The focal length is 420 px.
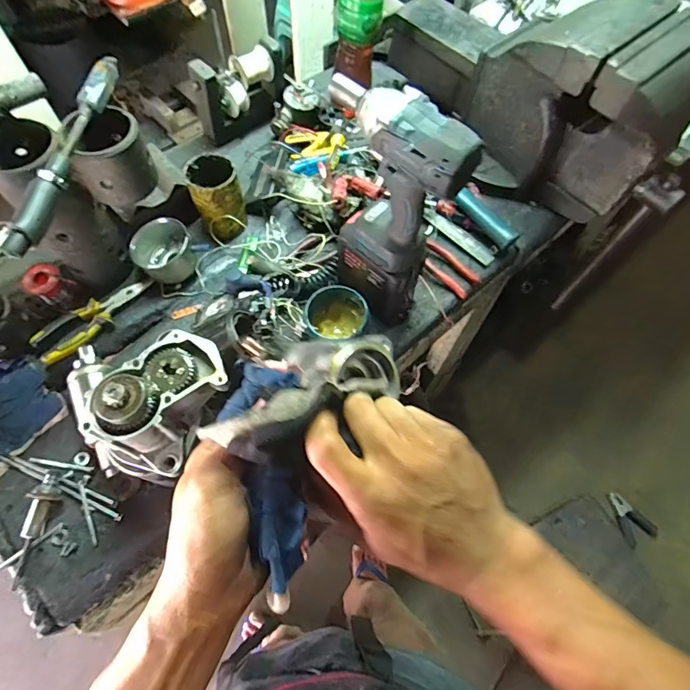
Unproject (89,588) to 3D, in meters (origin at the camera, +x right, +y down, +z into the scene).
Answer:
(-0.307, 0.293, 0.508)

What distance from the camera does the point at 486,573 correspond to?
0.812 feet

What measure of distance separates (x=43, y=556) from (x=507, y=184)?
89.7cm

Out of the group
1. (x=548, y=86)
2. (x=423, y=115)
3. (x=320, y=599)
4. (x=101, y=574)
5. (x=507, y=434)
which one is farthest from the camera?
(x=507, y=434)

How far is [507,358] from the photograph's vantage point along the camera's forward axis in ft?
5.00

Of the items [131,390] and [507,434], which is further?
[507,434]

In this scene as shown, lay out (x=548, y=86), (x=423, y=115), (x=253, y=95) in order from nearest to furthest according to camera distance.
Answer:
(x=423, y=115) → (x=548, y=86) → (x=253, y=95)

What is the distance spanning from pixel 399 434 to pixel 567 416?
4.726 ft

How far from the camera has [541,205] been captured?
78.6 cm

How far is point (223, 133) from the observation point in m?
0.80

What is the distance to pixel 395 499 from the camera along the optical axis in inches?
9.43

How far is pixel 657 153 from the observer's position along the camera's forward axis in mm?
603

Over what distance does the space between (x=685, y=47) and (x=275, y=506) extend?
745 mm

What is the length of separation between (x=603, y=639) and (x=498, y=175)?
73.3cm

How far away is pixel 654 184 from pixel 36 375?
97.8 cm

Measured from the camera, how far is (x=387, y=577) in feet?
4.29

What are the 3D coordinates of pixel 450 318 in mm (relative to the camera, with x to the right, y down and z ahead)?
(179, -46, 719)

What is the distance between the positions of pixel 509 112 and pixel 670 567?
4.924ft

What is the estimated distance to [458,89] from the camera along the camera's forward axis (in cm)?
78.7

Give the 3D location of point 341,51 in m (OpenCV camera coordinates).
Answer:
(-0.006, -0.540, 0.780)

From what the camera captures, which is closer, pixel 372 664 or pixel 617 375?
pixel 372 664

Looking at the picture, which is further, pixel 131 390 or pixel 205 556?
pixel 131 390

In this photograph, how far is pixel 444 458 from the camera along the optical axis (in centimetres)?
25.2
